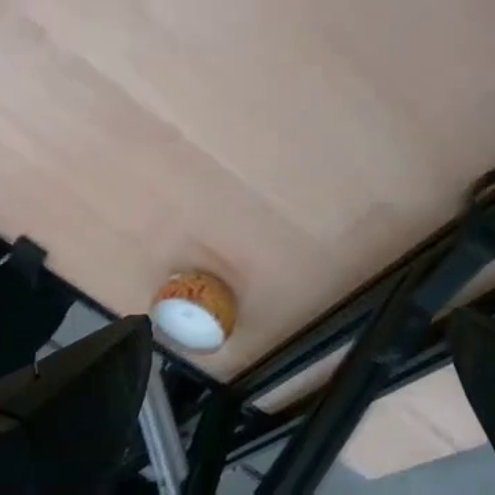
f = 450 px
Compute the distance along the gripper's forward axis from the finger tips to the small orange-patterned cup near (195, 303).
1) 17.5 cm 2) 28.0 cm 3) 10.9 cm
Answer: 1
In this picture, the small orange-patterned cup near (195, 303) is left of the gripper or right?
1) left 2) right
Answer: 1
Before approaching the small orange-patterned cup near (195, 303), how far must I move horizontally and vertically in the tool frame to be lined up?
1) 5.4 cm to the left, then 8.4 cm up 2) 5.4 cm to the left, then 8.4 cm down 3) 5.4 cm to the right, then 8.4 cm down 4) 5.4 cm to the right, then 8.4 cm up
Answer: 2
